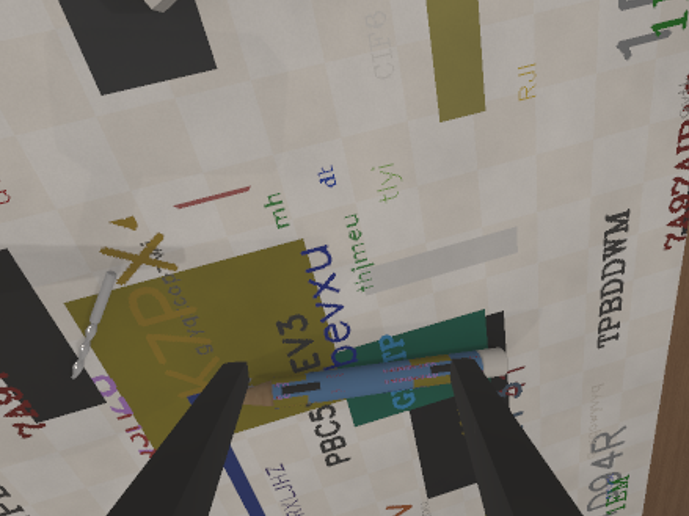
- measured distance pixel (608,369) to the marker at pixel (369,378): 14.9 centimetres
- the marker at pixel (369,378) distance from viewpoint: 21.6 centimetres
- pixel (608,369) depth (from camera): 25.9 centimetres
- Euclidean distance pixel (543,195) to pixel (51,283): 20.8 centimetres
- direct distance pixel (543,270)–pixel (300,21): 15.5 centimetres
- deeper object, pixel (543,195) vs pixel (576,5): Pixel (543,195)
- farthest of pixel (228,179) and pixel (543,270): Pixel (543,270)
- camera depth of pixel (51,283): 18.4 centimetres
